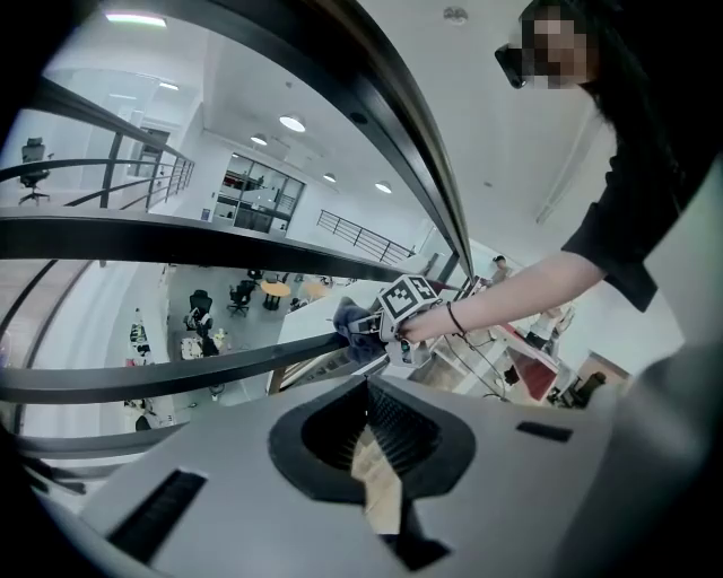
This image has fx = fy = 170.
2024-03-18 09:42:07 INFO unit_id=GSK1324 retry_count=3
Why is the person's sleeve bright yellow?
The sleeve isn't yellow; it is black.
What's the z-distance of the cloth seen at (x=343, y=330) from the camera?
0.372 m
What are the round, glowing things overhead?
Lights
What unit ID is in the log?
The unit ID in the log is GSK1324.
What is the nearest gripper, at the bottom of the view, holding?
It doesn't appear to be holding anything.
